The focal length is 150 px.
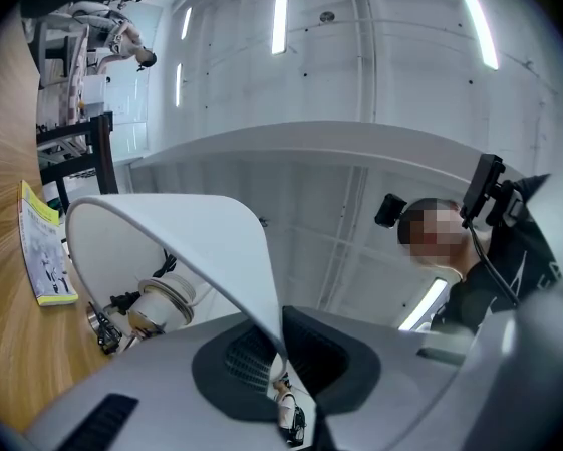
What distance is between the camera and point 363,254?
2356 mm

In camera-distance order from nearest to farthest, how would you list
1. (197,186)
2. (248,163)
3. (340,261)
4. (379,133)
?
(379,133) → (340,261) → (248,163) → (197,186)

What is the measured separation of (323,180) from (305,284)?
93.72 inches

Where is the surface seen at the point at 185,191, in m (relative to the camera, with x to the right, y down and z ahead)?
(-3.461, -1.275, 4.874)

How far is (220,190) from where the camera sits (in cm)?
393.3

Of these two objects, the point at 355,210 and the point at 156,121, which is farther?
the point at 156,121

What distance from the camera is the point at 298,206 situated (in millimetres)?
2879

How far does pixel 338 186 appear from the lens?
90.96 inches

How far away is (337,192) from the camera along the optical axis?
2347mm

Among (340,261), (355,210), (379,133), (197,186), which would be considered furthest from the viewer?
(197,186)

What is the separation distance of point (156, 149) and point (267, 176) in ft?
12.765

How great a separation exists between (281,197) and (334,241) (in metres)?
1.333

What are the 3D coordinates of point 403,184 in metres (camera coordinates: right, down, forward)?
(1.684, -0.584, 1.765)

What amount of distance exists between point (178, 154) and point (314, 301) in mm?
4269

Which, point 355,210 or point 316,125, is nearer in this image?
point 316,125

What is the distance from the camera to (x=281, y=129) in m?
1.187

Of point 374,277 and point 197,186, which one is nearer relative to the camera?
point 374,277

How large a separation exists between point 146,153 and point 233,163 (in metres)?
3.087

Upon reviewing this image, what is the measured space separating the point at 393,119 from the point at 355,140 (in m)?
1.404

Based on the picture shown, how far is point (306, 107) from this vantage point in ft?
7.373

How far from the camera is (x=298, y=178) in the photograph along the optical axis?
269.6 centimetres

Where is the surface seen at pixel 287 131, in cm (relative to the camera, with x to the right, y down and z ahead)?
(5.5, -78.9, 116.6)

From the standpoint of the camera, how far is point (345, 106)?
1874 mm
